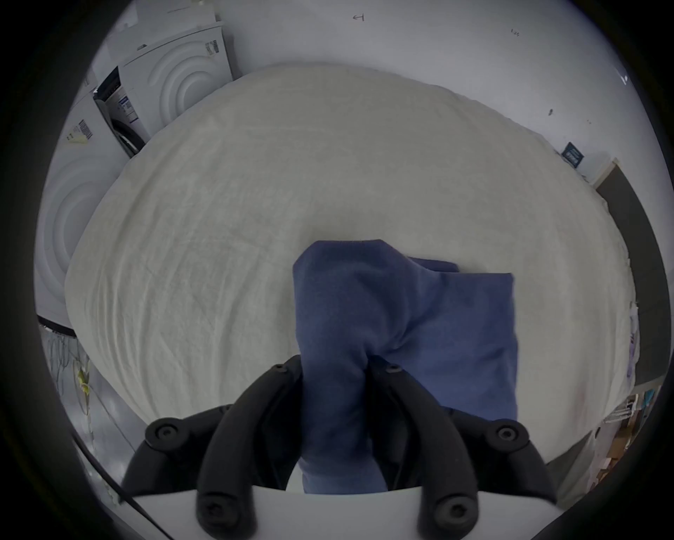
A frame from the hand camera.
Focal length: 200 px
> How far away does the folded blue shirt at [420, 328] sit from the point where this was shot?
6.1 inches
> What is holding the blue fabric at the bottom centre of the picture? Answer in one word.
Gripper
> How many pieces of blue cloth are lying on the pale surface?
One
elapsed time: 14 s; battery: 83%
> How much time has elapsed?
14 seconds have elapsed.
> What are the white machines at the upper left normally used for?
Washing or drying clothes
